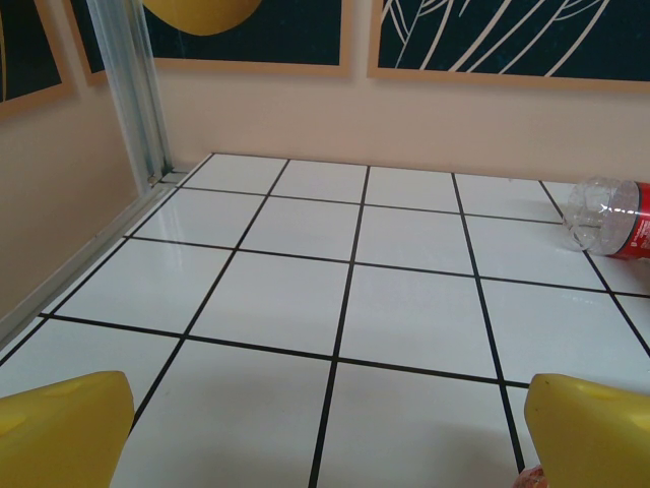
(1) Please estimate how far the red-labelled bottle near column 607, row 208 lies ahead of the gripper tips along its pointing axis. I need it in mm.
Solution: That'd be 228 millimetres.
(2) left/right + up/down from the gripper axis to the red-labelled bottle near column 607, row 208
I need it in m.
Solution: The gripper should go 0.223 metres to the right and 0.042 metres down.
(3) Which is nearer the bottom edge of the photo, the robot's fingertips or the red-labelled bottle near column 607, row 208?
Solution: The robot's fingertips are nearer the bottom of the photo than the red-labelled bottle near column 607, row 208.
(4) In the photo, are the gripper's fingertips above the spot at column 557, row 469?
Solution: Yes.
